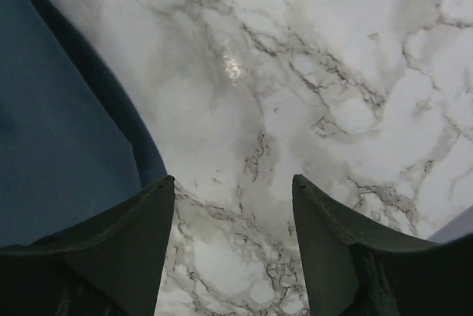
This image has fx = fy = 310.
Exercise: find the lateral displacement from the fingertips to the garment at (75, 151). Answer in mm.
100 mm left
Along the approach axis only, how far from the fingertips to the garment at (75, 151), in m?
0.037 m
